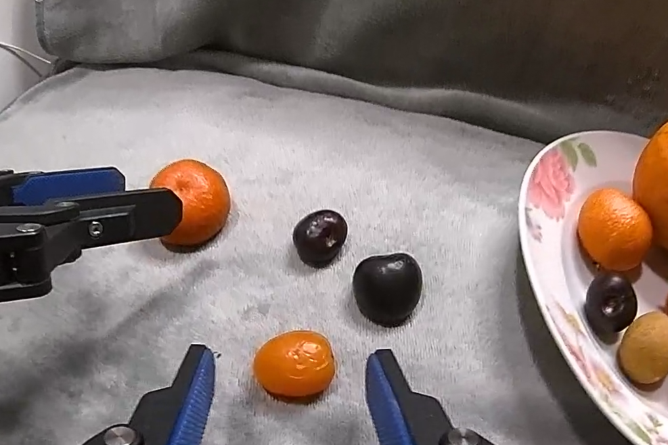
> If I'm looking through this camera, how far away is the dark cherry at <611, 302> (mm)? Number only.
121
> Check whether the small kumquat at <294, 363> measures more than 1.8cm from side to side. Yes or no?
Yes
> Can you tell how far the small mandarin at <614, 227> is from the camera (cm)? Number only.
13.1
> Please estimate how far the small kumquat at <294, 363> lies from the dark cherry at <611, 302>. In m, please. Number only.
0.122
